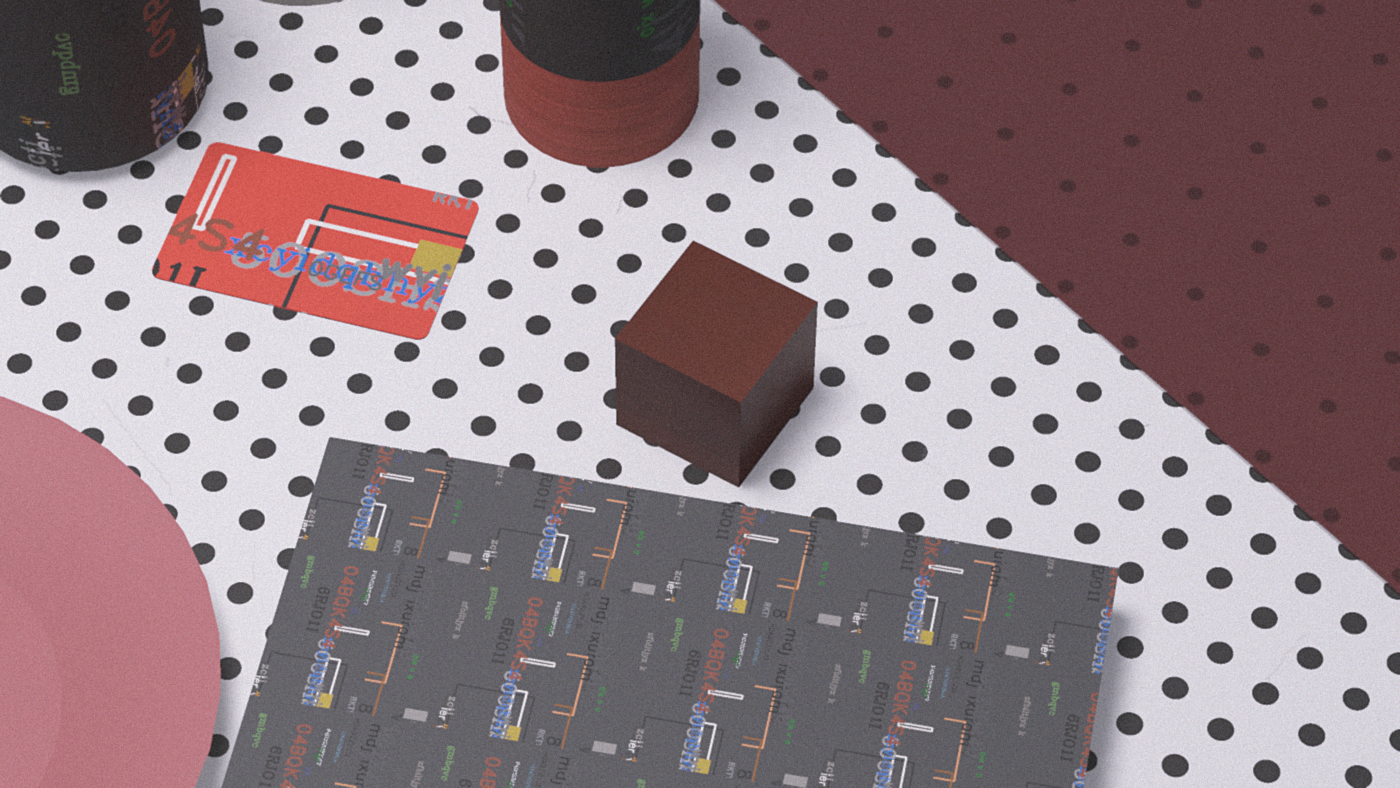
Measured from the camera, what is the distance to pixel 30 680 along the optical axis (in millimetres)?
1120

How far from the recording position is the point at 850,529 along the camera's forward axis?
3.706ft

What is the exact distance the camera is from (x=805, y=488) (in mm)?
1165

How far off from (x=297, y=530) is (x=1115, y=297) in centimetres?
125.3

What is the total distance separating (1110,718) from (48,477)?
0.304 metres

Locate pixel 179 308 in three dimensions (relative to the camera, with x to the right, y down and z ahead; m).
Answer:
(-0.153, -0.025, 1.201)

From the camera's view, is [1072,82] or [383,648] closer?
[383,648]

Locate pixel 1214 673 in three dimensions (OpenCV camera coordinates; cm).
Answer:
(14.2, 7.7, 112.9)

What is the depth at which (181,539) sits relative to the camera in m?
1.132

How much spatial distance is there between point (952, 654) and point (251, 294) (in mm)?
244

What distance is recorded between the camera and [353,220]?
1.220 metres

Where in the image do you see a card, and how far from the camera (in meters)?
[316, 240], 1.215 meters

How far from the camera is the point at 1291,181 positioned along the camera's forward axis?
240.5 cm

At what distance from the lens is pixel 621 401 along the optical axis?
1166 mm

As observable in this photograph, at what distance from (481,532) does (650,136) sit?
15.9cm

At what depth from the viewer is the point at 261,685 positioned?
1.098 metres

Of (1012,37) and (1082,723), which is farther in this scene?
(1012,37)
